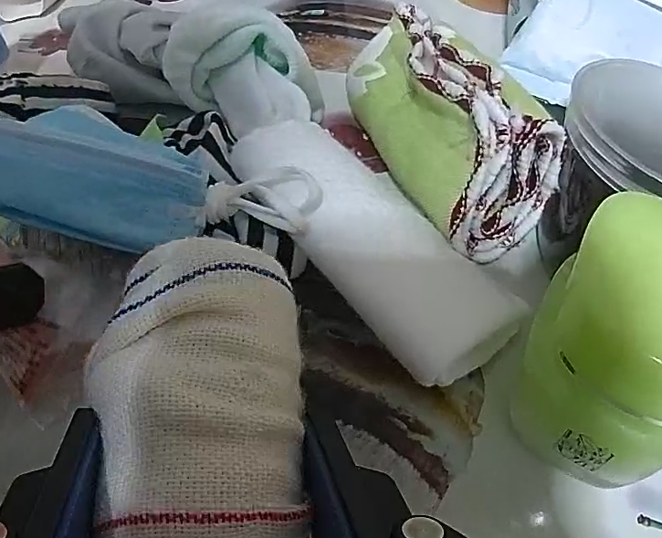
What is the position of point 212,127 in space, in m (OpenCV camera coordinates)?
(-0.042, -0.051, 0.196)

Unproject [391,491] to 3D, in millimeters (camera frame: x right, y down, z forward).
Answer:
(12, 37, 91)

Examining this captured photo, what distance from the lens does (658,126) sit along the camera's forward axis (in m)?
0.144

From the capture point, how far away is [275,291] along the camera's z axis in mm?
121

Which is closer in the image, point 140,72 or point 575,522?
point 575,522

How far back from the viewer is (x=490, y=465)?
0.473ft

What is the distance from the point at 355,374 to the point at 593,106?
10.7 cm

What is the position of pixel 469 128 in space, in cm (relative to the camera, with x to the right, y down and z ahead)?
(4.3, -4.1, 16.1)

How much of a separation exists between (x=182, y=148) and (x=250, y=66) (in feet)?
0.140

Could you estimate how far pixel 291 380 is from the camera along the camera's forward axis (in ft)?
0.366

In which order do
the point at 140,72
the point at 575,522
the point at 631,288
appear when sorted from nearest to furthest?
1. the point at 631,288
2. the point at 575,522
3. the point at 140,72

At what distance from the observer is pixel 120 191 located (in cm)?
14.7

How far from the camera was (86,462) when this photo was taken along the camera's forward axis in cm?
8.9

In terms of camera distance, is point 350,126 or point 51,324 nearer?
point 51,324

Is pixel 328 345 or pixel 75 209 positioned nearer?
pixel 75 209

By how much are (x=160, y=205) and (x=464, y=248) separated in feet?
0.305

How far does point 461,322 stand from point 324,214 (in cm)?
5.0

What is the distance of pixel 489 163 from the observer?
6.12 inches

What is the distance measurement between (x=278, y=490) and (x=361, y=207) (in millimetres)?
92

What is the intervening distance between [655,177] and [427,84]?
81 millimetres

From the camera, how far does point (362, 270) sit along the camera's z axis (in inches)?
6.23

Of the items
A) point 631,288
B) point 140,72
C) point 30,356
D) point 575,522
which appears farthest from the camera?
point 140,72

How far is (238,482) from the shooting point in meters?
0.091
